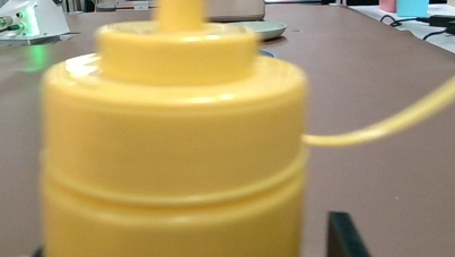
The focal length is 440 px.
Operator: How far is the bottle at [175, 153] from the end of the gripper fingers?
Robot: I estimate 9.0 cm.
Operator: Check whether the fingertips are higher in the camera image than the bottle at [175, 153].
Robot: No.
